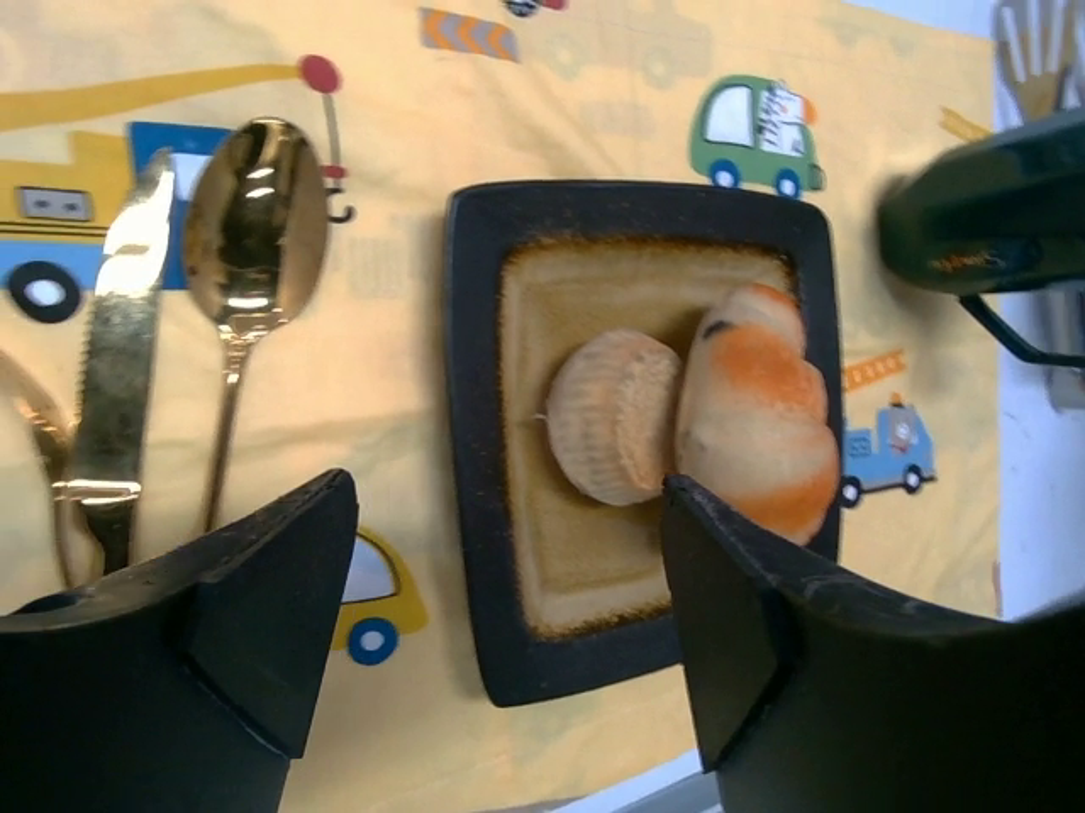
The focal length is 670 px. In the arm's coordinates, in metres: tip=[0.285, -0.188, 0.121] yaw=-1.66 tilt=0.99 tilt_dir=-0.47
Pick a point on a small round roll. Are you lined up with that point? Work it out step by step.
Small round roll: at (612, 398)
Going straight down, the gripper lands at: (375, 459)
Offset right in the picture ≈ 0.071 m
Offset up in the picture ≈ 0.022 m
Picture right, in the arm's axes = (cos(yaw), sin(yaw)) = (cos(-1.66), sin(-1.66)) = (-0.089, -0.996)
Picture up, in the arm's axes = (-sin(yaw), cos(yaw)) = (0.996, -0.089)
Move = offset right × picture right + offset up × picture up = 0.071 × (-0.089, -0.996) + 0.022 × (0.996, -0.089) = (0.016, -0.073) m
Target = tip + move = (0.285, -0.188) + (0.016, -0.073) = (0.301, -0.261) m
Distance to move = √(0.016² + (-0.073)²) = 0.075 m
Lined up (within 0.02 m)? 0.075 ≥ 0.02, so no
